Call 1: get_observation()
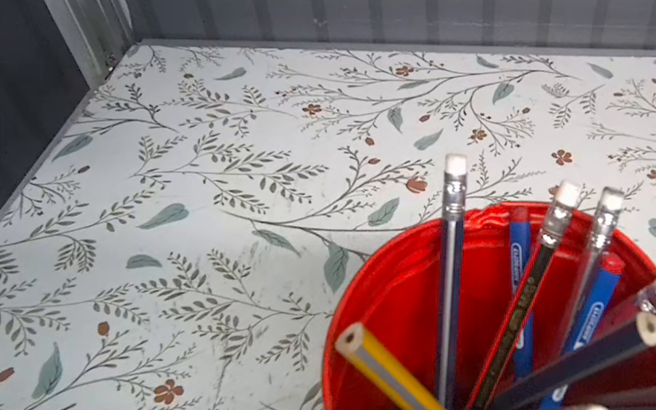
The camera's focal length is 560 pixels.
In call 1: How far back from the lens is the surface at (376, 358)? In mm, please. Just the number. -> 126
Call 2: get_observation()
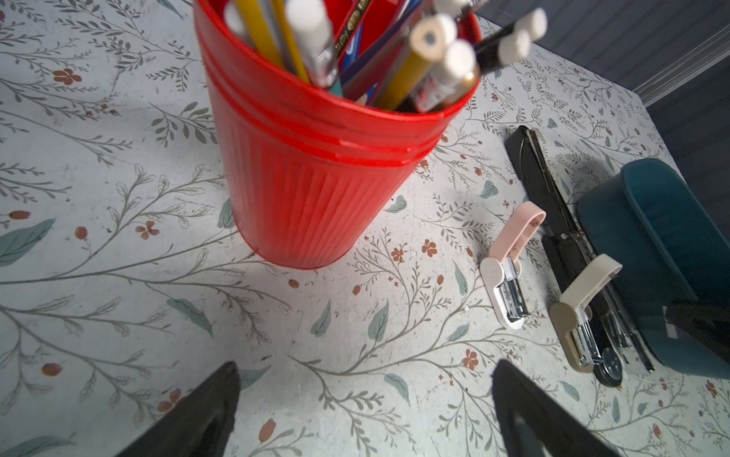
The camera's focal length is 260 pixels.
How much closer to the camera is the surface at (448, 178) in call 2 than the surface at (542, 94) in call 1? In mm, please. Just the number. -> 183
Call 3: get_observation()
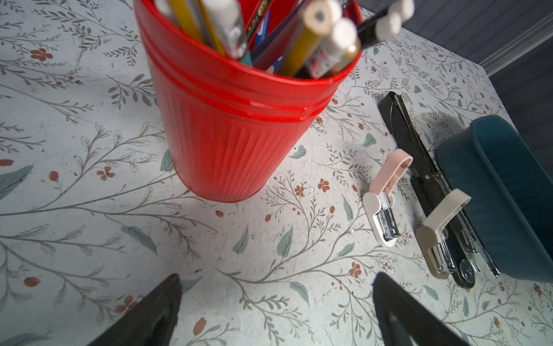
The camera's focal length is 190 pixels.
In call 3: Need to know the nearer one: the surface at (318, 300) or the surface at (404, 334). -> surface at (404, 334)
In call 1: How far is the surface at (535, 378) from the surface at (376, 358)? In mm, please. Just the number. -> 52
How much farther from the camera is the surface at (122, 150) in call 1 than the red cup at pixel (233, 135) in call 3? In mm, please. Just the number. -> 409
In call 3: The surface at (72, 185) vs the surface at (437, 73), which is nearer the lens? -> surface at (72, 185)
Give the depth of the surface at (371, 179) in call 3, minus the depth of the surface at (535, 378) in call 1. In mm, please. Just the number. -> 131
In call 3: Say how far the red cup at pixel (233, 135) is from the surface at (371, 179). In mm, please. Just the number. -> 246
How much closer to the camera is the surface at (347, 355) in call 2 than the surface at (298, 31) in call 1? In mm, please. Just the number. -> 433
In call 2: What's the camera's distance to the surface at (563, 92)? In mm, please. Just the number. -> 478
